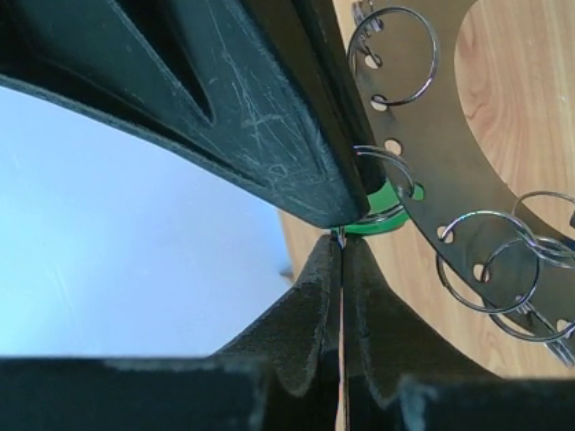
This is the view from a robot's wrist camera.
Quick one: depth of the point at (x=277, y=162)? Give it in centimeters.
11.8 cm
How far back from the lens is the green key at (x=390, y=216)? Give it in centimeters.
13.0 cm
Could you estimate how far the point at (x=250, y=40) is from the camera? Give it in centimeters.
10.2 cm
Is it the case that the point at (x=457, y=360) lies farther from the camera than the point at (x=40, y=325)? (yes/no)
No
What's the camera's distance to the point at (x=10, y=70)? Give it in centimeters.
12.2 cm
Depth of the point at (x=319, y=114) from the viewer? Give it in centimeters.
11.0 cm
